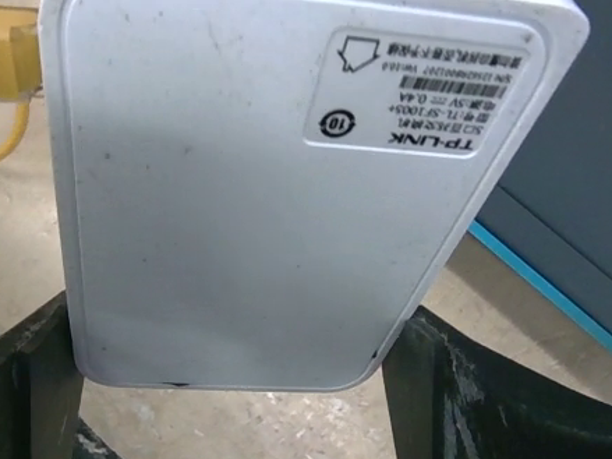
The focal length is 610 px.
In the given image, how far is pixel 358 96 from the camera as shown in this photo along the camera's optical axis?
82mm

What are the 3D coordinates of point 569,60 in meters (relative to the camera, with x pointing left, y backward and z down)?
(-0.033, -0.081, -0.022)

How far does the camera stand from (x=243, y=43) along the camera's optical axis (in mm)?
74

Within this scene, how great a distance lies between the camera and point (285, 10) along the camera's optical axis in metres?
0.072

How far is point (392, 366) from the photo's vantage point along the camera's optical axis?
135 millimetres

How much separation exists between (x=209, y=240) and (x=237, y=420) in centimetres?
22.7

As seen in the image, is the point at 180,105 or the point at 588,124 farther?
the point at 588,124

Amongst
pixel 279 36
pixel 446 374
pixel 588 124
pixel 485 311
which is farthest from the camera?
pixel 485 311

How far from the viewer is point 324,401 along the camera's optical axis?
29.9cm

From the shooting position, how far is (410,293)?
11.5 cm

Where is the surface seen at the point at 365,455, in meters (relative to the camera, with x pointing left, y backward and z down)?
(-0.028, -0.298, 0.110)

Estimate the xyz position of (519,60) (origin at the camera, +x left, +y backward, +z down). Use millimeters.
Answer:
(-27, -80, -21)

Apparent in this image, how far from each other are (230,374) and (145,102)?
0.236ft

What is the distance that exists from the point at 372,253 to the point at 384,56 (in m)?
0.038

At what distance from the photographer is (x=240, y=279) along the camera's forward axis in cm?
10.8

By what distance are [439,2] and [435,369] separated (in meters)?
0.061

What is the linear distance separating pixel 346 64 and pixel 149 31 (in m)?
0.025

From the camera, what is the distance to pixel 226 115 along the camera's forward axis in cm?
8.1

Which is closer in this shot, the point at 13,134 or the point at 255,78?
the point at 255,78

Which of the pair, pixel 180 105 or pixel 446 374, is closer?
pixel 180 105

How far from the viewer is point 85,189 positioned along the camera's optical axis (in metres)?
0.089

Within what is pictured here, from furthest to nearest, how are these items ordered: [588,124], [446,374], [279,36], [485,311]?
[485,311] → [588,124] → [446,374] → [279,36]

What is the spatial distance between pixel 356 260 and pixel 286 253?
1.2cm
